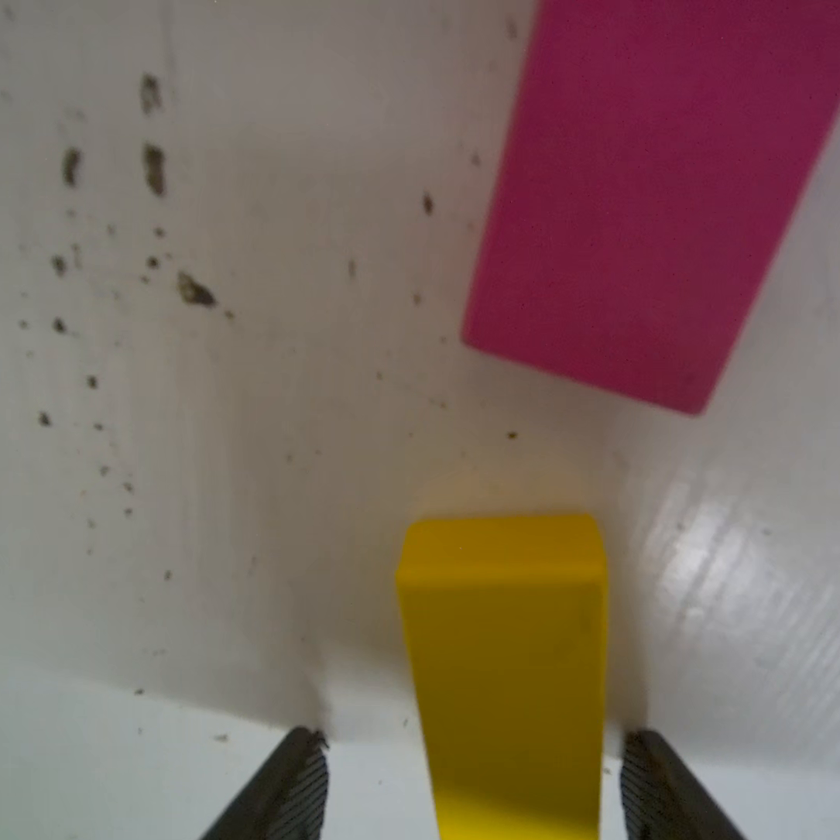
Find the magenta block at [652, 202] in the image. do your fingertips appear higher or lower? Lower
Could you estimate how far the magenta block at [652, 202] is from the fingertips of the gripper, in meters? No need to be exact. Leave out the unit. 0.09
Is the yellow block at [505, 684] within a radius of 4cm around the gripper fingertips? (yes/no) Yes
